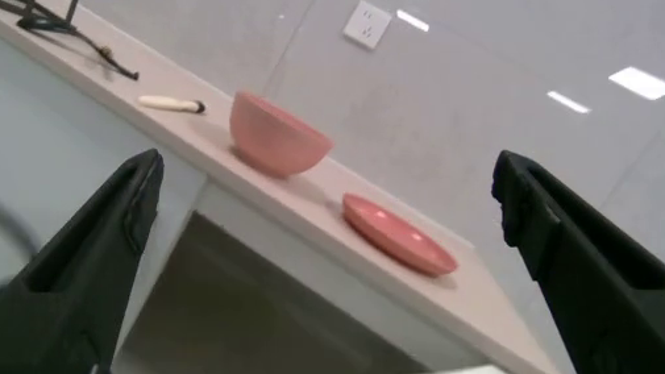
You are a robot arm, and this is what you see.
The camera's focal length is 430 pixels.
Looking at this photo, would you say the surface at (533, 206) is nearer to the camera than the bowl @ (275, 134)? Yes.
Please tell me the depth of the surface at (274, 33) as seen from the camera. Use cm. 105.4 cm.
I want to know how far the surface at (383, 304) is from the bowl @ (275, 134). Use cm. 21.9 cm.
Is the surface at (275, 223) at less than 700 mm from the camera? Yes.
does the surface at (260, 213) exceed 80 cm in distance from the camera No.
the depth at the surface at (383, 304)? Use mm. 438 mm.
